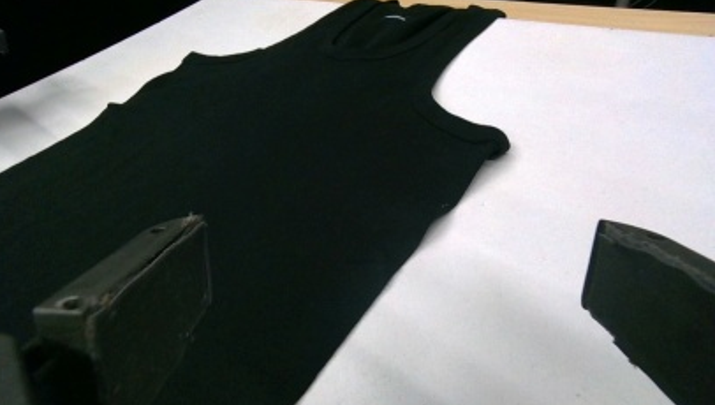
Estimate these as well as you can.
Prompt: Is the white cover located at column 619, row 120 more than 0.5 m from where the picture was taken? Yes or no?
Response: no

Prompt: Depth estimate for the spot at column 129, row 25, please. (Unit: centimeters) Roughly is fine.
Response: 65 cm.

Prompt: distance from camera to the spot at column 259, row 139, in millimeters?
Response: 308 mm or so.

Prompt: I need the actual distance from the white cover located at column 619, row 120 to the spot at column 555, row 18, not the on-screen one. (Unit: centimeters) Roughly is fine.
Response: About 22 cm.

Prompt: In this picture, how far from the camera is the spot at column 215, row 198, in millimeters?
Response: 264 mm, roughly.

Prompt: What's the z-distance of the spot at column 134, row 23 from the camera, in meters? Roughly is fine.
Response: About 0.65 m.

